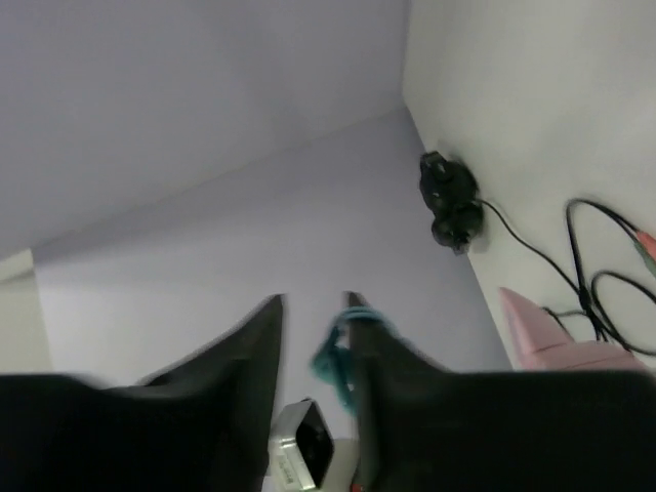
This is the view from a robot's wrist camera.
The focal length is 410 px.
Q: Is a finger opening of 9.8 centimetres wide enough for the sharply focused headphones?
A: Yes
Q: If the robot picked up the sharply focused headphones and carried it over to the cat ear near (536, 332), would it move up or down in the image?
A: Down
Q: Which way does the sharply focused headphones need to move relative to the camera to reach the cat ear, farther or closer?
A: Closer
Q: which way should the cat ear move sideways to be horizontally centered in the image? one word please.
A: Left
Q: Considering only horizontal position, should the sharply focused headphones be moved right or left to be centred in the frame?
A: Left
